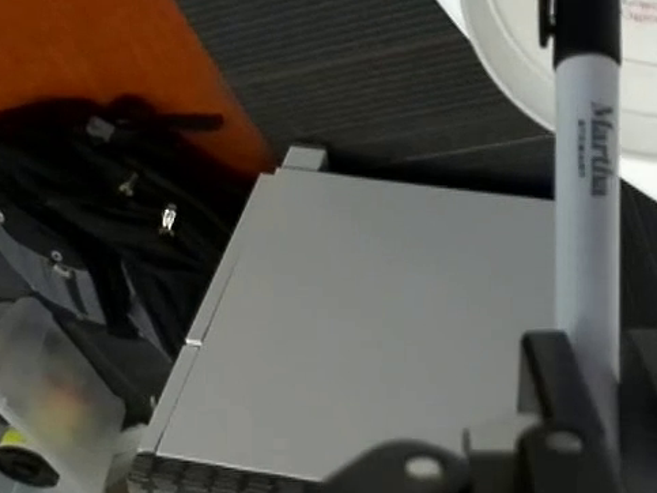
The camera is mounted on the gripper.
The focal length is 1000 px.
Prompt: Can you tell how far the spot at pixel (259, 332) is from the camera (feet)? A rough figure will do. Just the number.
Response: 4

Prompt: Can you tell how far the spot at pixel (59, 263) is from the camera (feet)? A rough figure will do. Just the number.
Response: 5

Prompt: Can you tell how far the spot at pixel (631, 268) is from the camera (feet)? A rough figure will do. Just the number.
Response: 5

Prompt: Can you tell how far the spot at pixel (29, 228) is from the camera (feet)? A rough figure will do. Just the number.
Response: 5

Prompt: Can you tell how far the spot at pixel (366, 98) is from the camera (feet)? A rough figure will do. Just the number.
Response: 4

